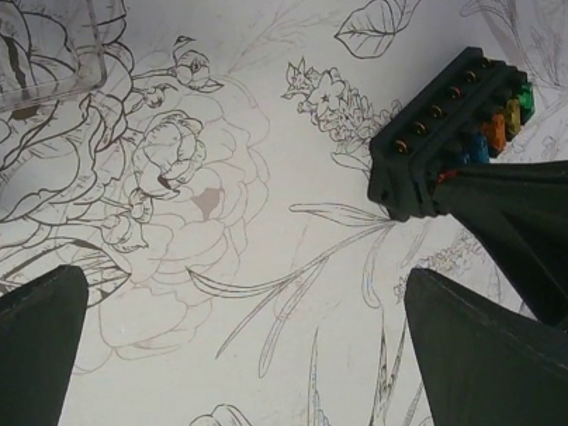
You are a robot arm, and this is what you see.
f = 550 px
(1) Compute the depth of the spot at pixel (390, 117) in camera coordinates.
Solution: The spot at pixel (390, 117) sits about 27.7 centimeters away.
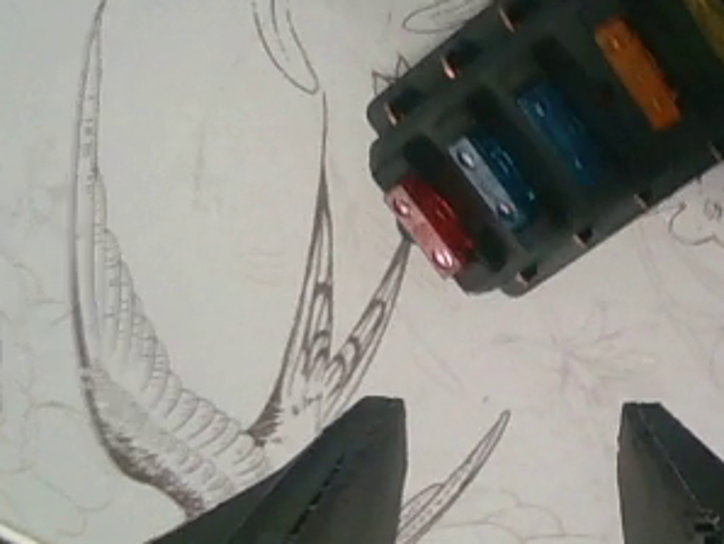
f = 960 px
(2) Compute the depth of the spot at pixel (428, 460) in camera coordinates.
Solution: The spot at pixel (428, 460) sits about 24.0 centimeters away.
